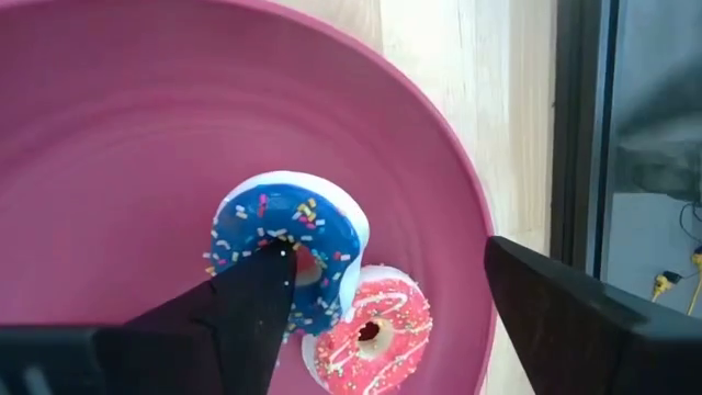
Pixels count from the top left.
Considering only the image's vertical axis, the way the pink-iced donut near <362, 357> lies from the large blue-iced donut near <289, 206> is down.
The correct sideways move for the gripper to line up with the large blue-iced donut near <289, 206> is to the left.
